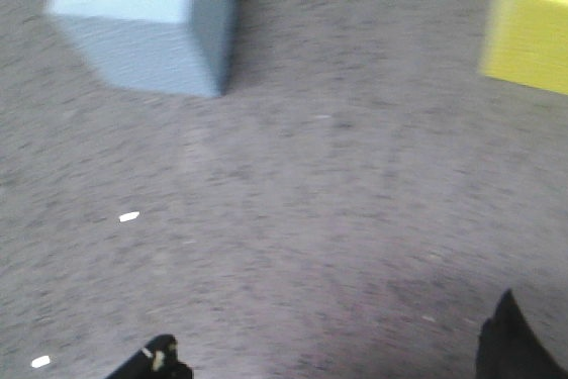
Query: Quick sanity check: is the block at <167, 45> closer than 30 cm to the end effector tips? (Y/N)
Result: Y
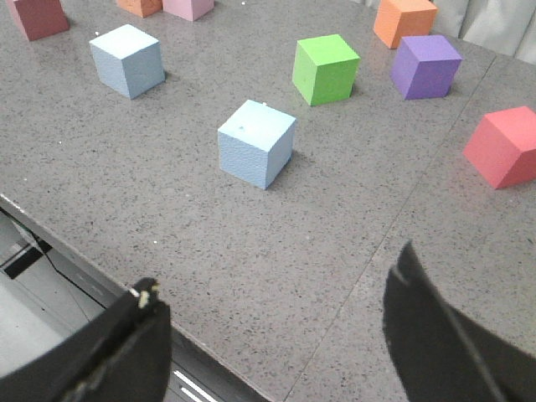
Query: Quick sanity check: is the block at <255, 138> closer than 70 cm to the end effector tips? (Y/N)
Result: Y
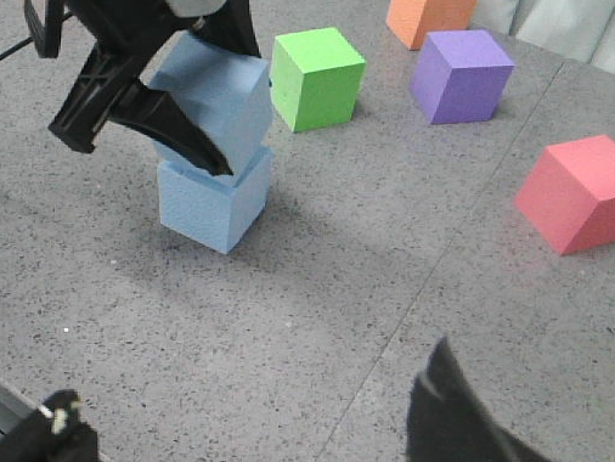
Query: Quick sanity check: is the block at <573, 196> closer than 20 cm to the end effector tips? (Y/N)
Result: N
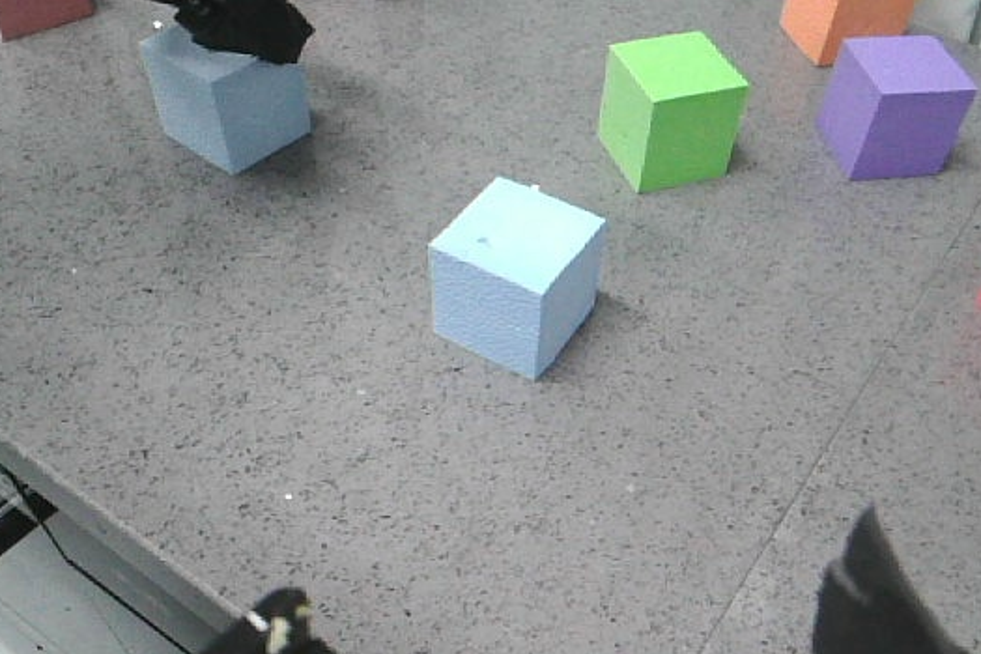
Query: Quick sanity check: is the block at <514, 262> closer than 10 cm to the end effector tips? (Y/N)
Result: N
